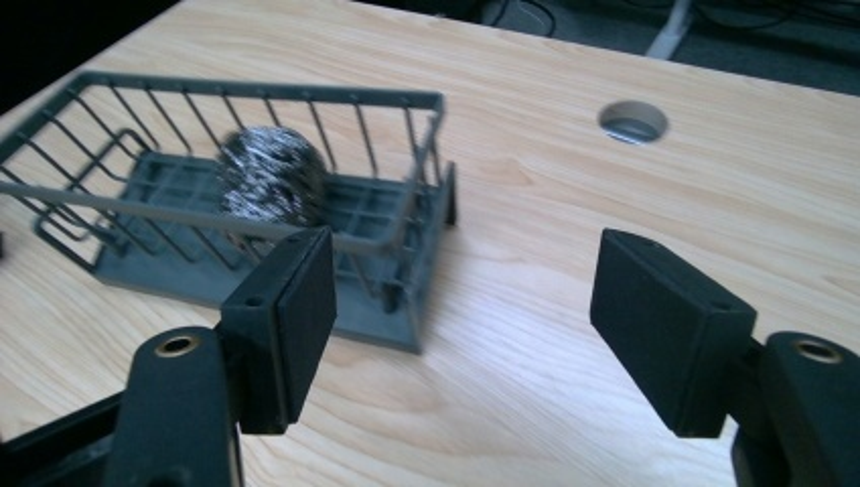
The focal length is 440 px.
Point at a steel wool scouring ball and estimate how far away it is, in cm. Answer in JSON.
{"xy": [272, 167], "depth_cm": 21.0}
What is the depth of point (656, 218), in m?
0.275
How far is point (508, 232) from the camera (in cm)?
28.2
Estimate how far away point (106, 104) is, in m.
0.428
